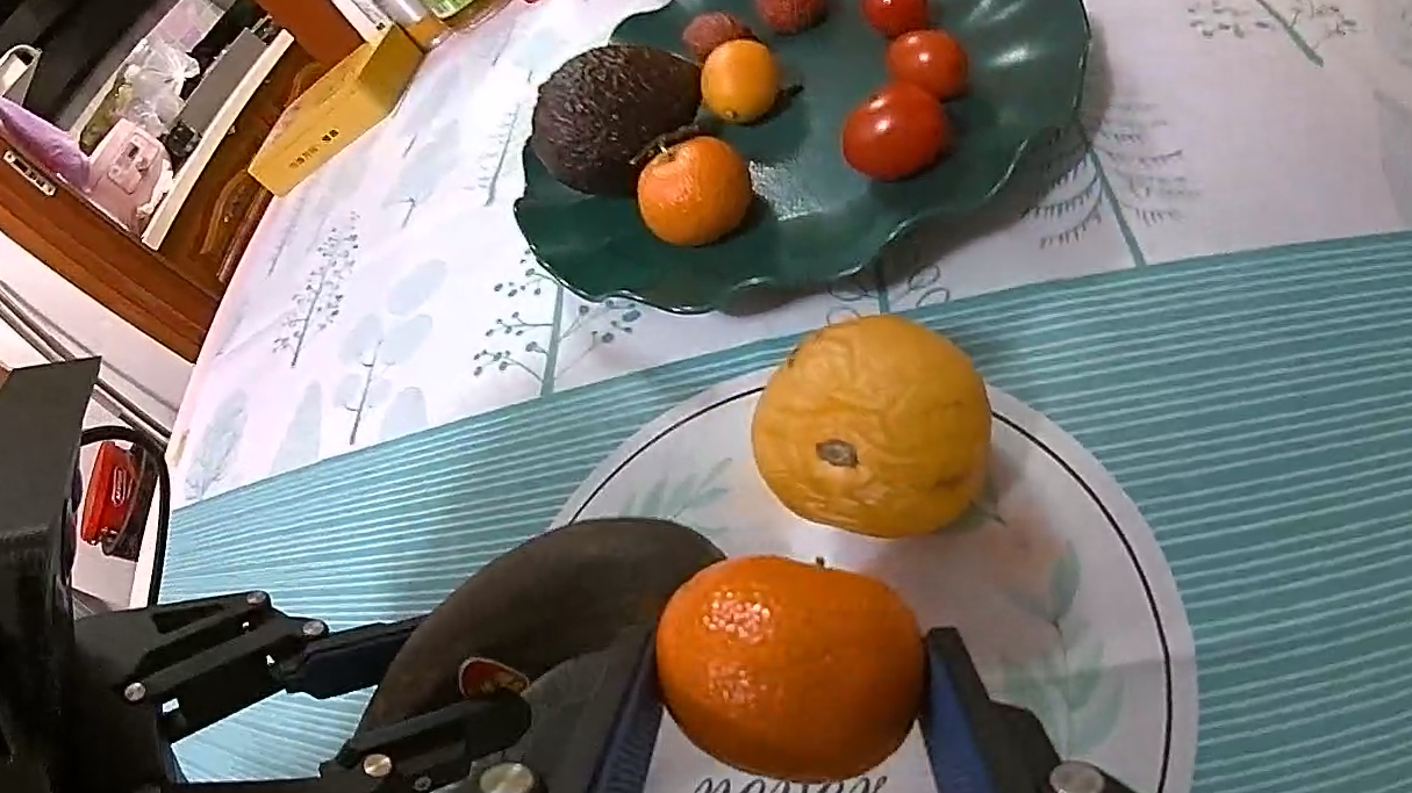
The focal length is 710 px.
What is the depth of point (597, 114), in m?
0.235
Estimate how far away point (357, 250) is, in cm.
38.0
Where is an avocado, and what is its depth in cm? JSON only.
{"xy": [614, 103], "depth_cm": 23.5}
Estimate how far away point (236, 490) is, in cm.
33.5
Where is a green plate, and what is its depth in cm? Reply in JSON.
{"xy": [821, 224], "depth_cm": 22.8}
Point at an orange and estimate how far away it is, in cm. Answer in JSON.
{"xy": [788, 669], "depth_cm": 10.4}
